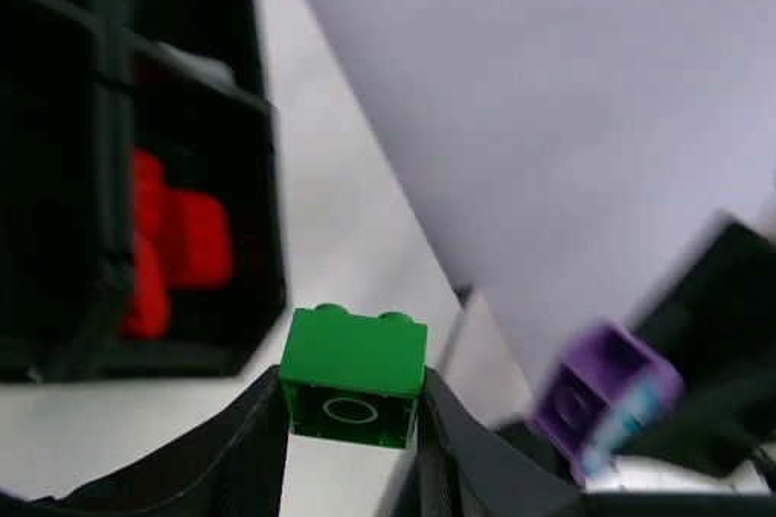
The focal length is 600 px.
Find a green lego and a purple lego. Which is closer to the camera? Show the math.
Green lego: at (352, 369), depth ≈ 13.1 cm
Purple lego: at (610, 371), depth ≈ 23.2 cm
Depths: 13.1 < 23.2
Closer: green lego
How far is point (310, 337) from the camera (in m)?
0.136
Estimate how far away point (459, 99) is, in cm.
66.4
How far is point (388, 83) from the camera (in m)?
0.676
